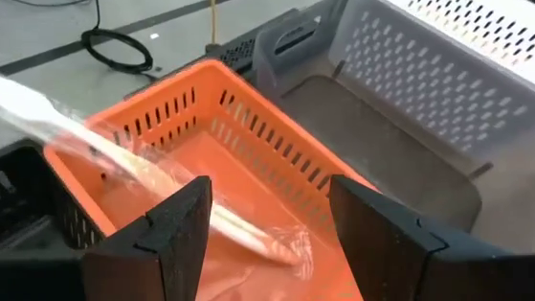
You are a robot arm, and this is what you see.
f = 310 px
Tell me the horizontal and vertical moves to align the end effector with the toothbrush.
[A] 10.6 centimetres to the left, 2.2 centimetres down
[B] 10.6 centimetres to the right, 2.2 centimetres down
[C] 10.6 centimetres to the right, 2.2 centimetres up
[D] 10.6 centimetres to the left, 2.2 centimetres up
D
How far is the white basket at (482, 16) displaced sideways from the gripper fingers?
[A] 24.3 centimetres to the right
[B] 24.3 centimetres to the left
A
Tell me how much farther the gripper must advance to line up with the toothbrush.
[A] 3.3 centimetres
[B] 1.9 centimetres
A
how far ahead along the gripper direction is the white basket at (482, 16)
[A] 51.9 centimetres
[B] 24.7 centimetres
[C] 109.1 centimetres
B
